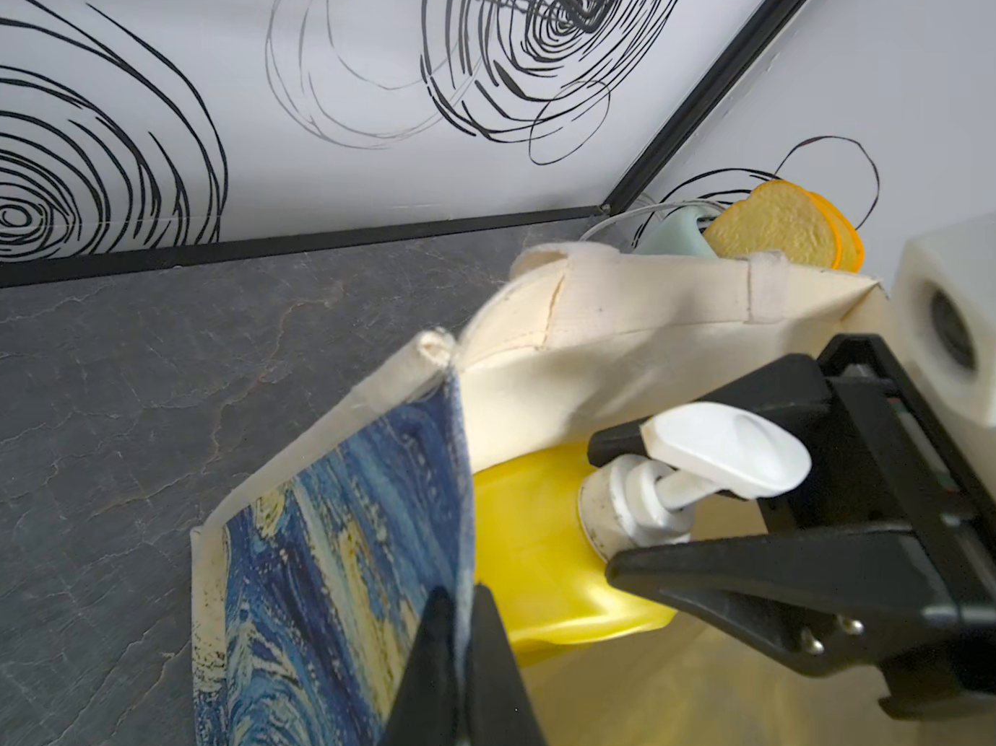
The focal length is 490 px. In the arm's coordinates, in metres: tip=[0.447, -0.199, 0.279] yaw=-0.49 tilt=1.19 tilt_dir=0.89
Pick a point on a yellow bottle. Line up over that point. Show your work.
Yellow bottle: at (525, 549)
Where the gripper would land: (262, 697)
Gap right in the picture ~ 0.052 m
Gap up in the picture ~ 0.029 m
Picture right, in the arm's axes = (cos(yaw), sin(yaw)) = (cos(-0.49), sin(-0.49)) = (0.882, -0.471)
Picture up, in the arm's axes = (-sin(yaw), cos(yaw)) = (0.471, 0.882)
Move = gap right * picture right + gap up * picture up = 0.052 * (0.882, -0.471) + 0.029 * (0.471, 0.882) = (0.060, 0.001) m
Target = tip + move = (0.447, -0.199) + (0.060, 0.001) = (0.507, -0.198) m
Distance to move = sqrt(0.060**2 + 0.001**2) = 0.060 m
Lined up already (within 0.02 m)? 0.060 >= 0.02, so no
